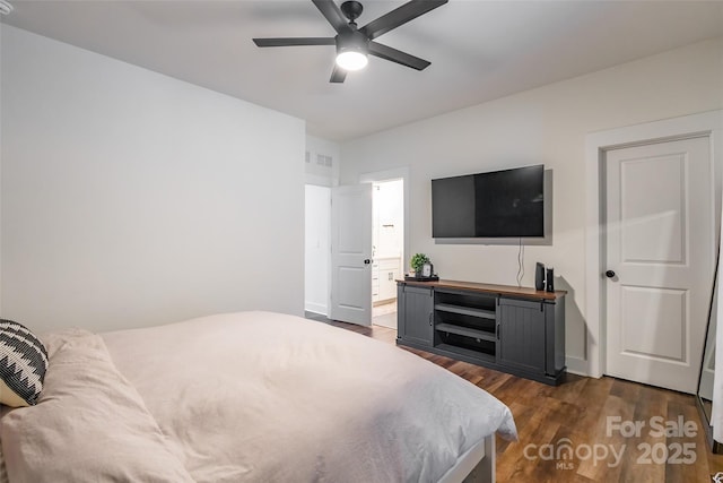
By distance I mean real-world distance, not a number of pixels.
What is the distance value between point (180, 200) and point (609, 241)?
3.87 meters

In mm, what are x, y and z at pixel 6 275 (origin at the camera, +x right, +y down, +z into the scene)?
(-2383, 227, 2270)

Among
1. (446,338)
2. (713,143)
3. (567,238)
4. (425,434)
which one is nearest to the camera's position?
(425,434)

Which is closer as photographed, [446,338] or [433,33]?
[433,33]

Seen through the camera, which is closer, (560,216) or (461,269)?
(560,216)

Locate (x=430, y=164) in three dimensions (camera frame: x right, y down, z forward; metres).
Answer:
(0.85, -0.93, 4.12)

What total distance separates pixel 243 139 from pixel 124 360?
2.63 metres

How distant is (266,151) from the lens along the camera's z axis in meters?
3.76

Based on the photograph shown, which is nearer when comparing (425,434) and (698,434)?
(425,434)

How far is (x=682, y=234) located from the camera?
8.69 ft

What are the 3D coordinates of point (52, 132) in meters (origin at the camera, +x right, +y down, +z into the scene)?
(-2.24, -0.79, 2.45)

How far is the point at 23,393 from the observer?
94 centimetres

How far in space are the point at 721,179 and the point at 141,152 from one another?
14.8 feet

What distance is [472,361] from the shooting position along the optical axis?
3.33 m

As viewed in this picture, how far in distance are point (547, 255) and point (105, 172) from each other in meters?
3.92

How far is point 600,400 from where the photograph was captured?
8.37 ft

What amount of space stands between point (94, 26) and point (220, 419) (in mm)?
2795

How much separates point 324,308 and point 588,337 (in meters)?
3.56

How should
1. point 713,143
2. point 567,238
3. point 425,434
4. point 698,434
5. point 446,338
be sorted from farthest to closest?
point 446,338 > point 567,238 > point 713,143 > point 698,434 > point 425,434

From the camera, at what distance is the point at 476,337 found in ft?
11.0

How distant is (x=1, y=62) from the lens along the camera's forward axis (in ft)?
7.50

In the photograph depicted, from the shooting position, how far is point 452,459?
1.14 meters

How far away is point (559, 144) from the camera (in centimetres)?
319
